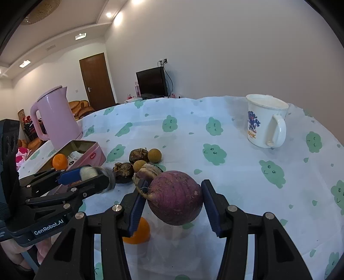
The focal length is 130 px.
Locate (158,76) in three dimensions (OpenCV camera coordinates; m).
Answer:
(-0.219, -1.001, 1.644)

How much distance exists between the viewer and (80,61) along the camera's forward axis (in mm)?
2653

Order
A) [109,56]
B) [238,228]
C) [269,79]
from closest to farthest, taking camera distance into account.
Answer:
[238,228]
[269,79]
[109,56]

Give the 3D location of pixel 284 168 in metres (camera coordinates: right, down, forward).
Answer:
(0.201, 0.036, 0.175)

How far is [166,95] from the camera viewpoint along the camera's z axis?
1725mm

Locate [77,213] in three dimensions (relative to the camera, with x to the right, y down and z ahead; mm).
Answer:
(-63, 43, 62)

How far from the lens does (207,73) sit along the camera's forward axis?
1216mm

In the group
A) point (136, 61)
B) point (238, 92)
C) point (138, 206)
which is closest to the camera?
point (138, 206)

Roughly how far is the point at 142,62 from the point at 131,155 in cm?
236.2

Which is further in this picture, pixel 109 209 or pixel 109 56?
pixel 109 56

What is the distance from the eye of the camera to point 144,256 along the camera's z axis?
0.110 meters

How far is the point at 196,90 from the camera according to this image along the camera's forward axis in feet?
4.764

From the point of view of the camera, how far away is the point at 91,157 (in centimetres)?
23.5

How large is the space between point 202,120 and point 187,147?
0.116m

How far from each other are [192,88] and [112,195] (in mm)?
1558

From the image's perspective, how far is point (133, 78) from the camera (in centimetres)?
243.5

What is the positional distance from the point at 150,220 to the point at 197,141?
0.190 meters

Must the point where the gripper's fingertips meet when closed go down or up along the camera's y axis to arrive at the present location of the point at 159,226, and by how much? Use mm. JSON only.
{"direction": "down", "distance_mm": 59}

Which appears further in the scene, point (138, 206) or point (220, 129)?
point (220, 129)

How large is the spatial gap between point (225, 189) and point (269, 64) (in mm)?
1150

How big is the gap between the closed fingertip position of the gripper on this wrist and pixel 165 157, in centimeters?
13.0

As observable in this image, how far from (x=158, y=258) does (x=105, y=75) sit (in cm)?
470.0

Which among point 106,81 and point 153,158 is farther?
point 106,81

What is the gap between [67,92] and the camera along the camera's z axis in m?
2.780

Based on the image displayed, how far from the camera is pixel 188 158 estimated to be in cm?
23.9

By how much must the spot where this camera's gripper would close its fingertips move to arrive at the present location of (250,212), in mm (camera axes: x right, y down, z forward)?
(97, 45, 4)

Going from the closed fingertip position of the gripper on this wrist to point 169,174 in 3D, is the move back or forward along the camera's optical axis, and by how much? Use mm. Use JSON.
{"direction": "back", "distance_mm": 20}
